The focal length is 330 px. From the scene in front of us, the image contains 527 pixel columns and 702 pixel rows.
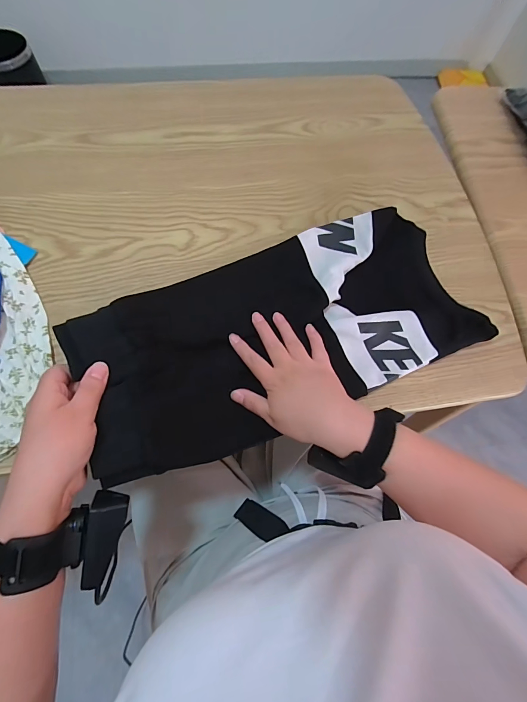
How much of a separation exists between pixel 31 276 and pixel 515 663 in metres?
0.527

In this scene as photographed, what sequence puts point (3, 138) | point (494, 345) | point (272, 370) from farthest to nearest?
point (3, 138) → point (494, 345) → point (272, 370)

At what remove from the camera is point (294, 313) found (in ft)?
1.311

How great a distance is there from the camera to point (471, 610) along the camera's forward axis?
17.2cm

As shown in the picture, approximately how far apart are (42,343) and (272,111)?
1.692 feet

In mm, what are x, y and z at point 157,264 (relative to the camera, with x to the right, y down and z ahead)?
(-139, -113, 434)

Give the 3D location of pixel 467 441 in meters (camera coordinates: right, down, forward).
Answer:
(0.716, 0.317, 1.168)

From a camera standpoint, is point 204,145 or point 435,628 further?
point 204,145

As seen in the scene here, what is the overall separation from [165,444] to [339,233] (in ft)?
1.099

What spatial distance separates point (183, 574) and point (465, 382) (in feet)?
1.499

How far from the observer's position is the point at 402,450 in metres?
0.290

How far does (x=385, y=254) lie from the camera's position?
0.440 m

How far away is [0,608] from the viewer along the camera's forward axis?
0.223 meters

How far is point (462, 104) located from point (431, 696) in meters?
0.771

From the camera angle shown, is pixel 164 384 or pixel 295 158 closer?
pixel 164 384

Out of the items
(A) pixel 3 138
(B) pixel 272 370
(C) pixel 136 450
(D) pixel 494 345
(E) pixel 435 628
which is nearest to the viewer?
(E) pixel 435 628

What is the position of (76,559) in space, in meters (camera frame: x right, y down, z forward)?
(-0.149, 0.166, 0.265)

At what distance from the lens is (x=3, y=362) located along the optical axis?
0.367 meters

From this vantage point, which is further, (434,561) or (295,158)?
(295,158)

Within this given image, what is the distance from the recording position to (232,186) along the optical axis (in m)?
0.486

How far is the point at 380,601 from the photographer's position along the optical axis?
0.613 feet

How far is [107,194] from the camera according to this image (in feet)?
1.530

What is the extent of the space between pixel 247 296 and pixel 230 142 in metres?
0.287
